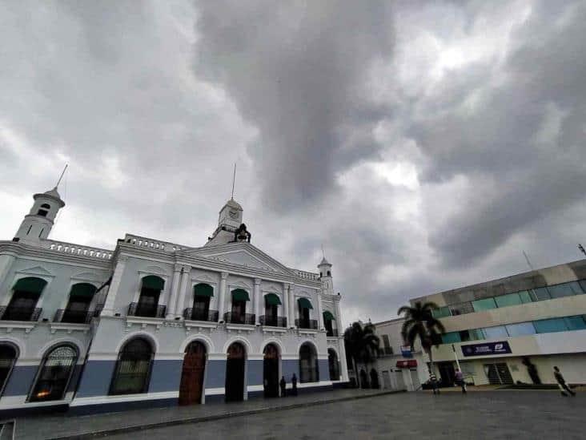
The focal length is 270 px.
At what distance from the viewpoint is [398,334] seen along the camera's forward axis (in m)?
32.2

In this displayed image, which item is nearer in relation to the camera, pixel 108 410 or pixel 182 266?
pixel 108 410

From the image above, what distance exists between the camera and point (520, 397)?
45.9 feet

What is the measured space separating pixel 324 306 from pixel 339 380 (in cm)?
640

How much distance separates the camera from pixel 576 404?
10812mm

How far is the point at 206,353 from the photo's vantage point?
17.5 metres

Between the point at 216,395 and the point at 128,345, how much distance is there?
609 centimetres

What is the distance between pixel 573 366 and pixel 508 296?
6.09 metres

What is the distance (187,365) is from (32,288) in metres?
9.92

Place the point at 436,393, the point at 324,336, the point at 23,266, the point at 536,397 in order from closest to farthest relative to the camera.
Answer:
the point at 536,397
the point at 23,266
the point at 436,393
the point at 324,336

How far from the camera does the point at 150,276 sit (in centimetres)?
1730

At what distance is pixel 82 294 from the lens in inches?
669

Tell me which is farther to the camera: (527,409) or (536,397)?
(536,397)

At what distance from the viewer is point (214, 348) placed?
58.3ft

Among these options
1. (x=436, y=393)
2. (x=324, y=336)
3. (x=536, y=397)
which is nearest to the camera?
(x=536, y=397)

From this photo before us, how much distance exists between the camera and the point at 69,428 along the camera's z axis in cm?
1004

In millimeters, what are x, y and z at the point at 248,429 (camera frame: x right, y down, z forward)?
(-1508, 7091, 9211)

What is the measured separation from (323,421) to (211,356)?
9892mm

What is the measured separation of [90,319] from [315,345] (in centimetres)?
1595

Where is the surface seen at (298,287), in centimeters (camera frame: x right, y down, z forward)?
(46, 595, 2403)

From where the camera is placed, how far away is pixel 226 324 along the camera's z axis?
60.8 feet

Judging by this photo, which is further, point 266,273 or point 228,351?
point 266,273

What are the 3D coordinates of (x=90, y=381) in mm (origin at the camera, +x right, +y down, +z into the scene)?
(-10234, 8147, 13742)
